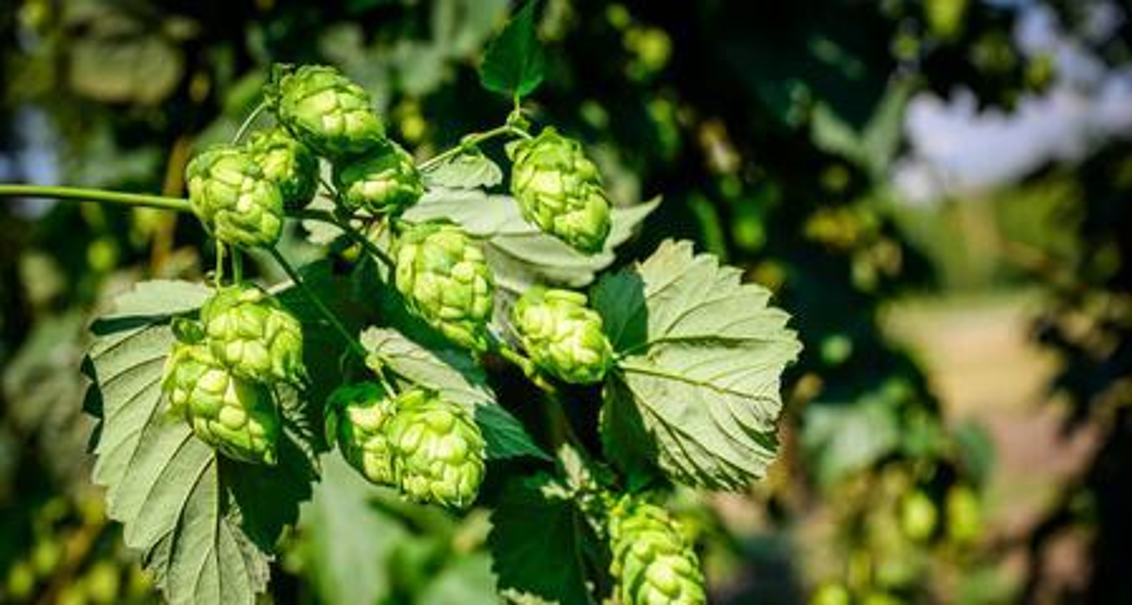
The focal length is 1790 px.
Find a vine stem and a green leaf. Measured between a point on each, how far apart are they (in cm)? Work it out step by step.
Vine stem: at (318, 303), depth ≈ 46.3 cm
Green leaf: at (694, 369), depth ≈ 47.6 cm
Gap in the image plane ≈ 10.0 cm
Depth gap = 47.6 - 46.3 = 1.3 cm
Distance = √(gap in the image plane² + depth gap²) = √(10.0² + 1.3²) = 10.1 cm
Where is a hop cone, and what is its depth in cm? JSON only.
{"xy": [447, 281], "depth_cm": 42.4}
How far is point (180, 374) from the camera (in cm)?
42.7
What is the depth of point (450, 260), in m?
0.425
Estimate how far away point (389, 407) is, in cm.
44.0
